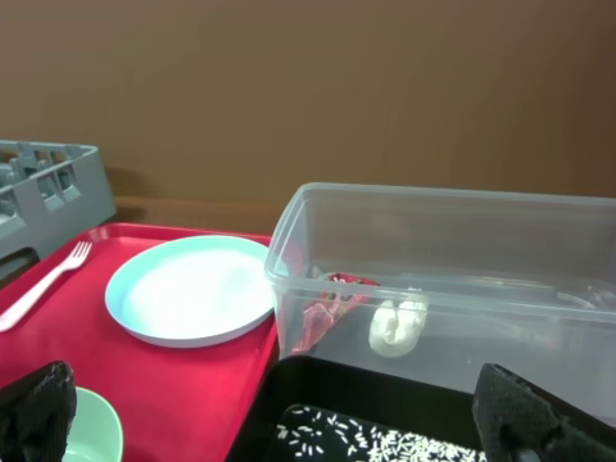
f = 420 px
> the camera and point x=109, y=59 more than 35 centimetres apart? Yes or no?
yes
> Give me the range from the camera to point x=611, y=254. Give it in cm.
~40.9 centimetres
> Let me know whether point x=327, y=257 is farther from the camera than 90 centimetres. Yes or no?
no
> Which is nearer to the camera, would you say: point x=180, y=331 or point x=534, y=371?
point x=534, y=371
> Give the depth of point x=520, y=223 relative to the camera. Give it in cm.
~41.9 centimetres
